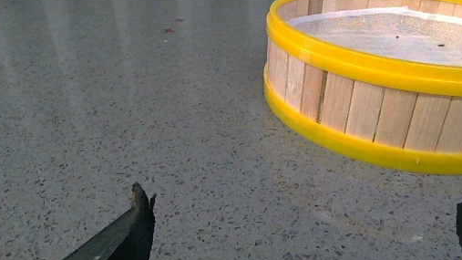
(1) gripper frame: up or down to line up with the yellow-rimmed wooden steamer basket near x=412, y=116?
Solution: down
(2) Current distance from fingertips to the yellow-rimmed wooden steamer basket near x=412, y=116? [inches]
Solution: 5.0
